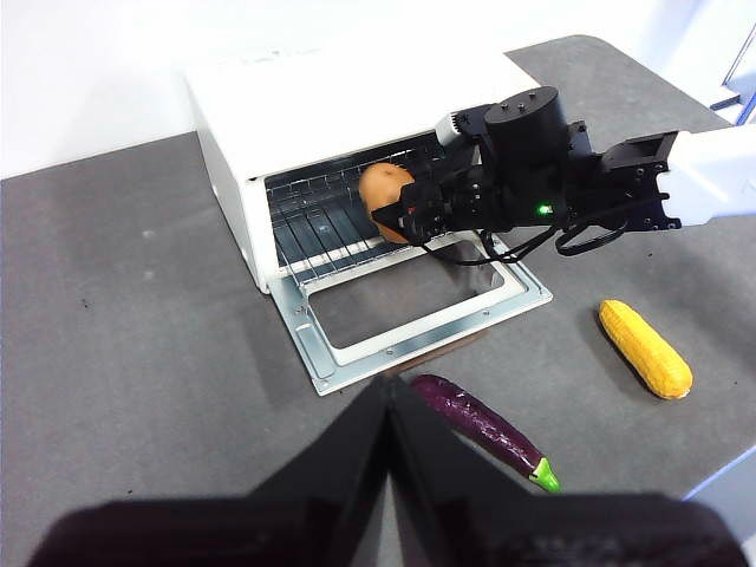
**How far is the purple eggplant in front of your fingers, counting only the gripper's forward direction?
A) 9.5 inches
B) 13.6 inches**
B

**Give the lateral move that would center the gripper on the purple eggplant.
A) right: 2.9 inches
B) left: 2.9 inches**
A

